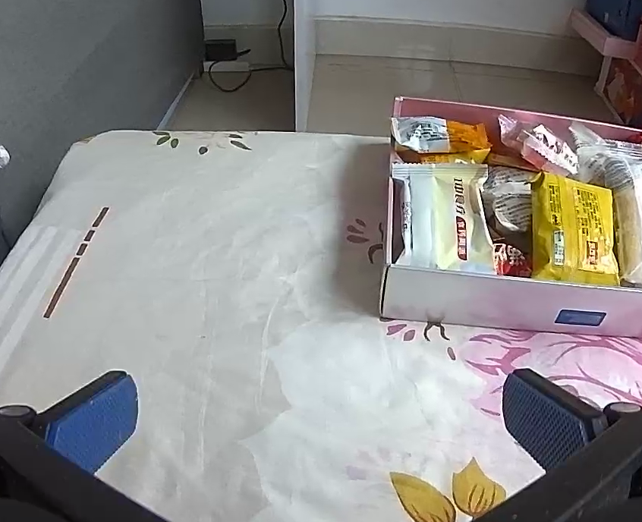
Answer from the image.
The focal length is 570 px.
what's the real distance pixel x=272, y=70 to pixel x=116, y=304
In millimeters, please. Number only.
973

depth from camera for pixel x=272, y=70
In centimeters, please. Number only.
121.3

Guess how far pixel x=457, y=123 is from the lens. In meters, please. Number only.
0.405

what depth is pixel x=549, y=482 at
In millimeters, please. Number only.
73

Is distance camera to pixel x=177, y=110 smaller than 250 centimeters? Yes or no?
Yes

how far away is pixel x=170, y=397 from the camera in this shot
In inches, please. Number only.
12.1

